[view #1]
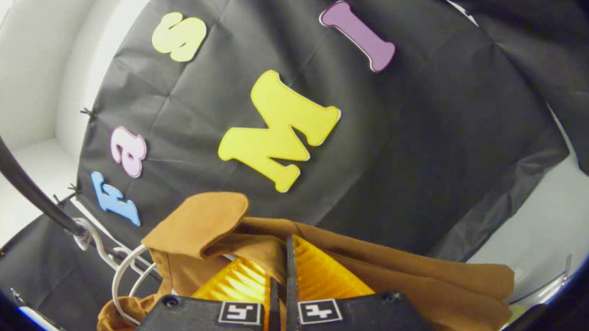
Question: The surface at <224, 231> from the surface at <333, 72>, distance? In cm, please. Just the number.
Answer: 65.1

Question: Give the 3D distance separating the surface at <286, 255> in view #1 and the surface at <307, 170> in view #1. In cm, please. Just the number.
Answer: 60.5

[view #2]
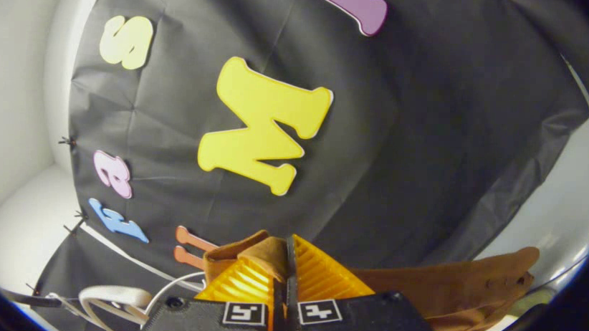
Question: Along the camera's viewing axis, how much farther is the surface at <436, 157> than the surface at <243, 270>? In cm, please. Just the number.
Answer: 50.6

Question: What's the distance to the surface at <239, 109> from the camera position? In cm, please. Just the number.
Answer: 53.5

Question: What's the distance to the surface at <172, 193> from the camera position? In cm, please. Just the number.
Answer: 64.5

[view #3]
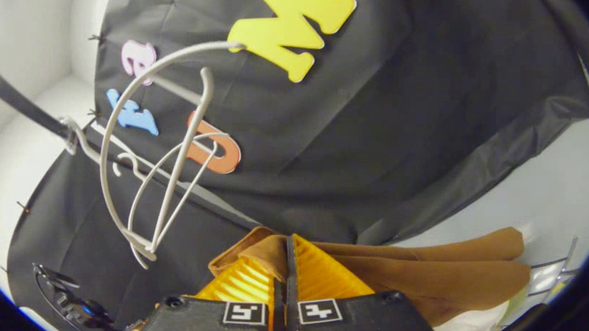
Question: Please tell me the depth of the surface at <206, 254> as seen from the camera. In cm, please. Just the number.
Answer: 102.0

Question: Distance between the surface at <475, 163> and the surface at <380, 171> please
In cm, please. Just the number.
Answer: 51.4

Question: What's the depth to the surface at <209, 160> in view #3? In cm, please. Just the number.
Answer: 95.7

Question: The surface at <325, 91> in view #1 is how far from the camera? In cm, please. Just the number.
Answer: 65.7

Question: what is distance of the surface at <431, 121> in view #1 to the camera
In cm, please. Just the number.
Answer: 69.9

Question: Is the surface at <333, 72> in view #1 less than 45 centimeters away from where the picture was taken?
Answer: Nope.

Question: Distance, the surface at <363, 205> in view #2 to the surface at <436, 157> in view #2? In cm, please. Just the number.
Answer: 28.5

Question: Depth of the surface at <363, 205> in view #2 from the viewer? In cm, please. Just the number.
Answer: 66.8

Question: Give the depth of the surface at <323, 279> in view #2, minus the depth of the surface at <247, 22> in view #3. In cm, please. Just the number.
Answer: -43.1

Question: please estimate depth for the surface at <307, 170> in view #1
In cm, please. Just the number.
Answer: 72.7

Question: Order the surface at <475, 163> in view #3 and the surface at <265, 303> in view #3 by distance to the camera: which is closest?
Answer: surface at <265, 303> in view #3

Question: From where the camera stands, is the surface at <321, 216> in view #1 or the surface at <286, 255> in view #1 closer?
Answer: surface at <286, 255> in view #1

